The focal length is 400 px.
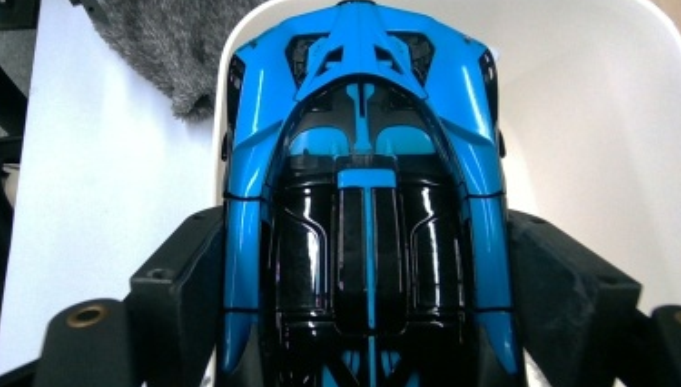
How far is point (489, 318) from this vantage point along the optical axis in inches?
2.99

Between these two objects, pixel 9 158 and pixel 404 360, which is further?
pixel 9 158

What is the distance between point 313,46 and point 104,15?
279mm

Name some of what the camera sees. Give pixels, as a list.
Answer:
- white tub [594, 111]

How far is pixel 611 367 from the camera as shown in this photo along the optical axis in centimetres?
6.6

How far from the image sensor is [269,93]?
3.34 inches

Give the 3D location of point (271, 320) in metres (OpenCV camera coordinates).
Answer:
(-0.013, 0.025, 0.076)

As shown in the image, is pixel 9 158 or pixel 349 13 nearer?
pixel 349 13

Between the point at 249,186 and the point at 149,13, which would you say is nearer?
the point at 249,186

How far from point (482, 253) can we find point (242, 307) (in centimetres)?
4.8

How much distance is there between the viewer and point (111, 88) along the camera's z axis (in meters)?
0.307

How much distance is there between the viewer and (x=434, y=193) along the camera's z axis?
0.267 ft

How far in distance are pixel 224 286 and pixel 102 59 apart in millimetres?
319

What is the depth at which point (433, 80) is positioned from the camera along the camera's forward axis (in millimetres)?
86

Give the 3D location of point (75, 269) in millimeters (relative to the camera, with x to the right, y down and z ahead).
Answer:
(-185, 53, 265)

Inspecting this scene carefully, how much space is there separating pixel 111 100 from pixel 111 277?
0.139 meters

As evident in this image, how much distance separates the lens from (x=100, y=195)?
0.922ft

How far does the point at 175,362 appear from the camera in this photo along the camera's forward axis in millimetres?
63
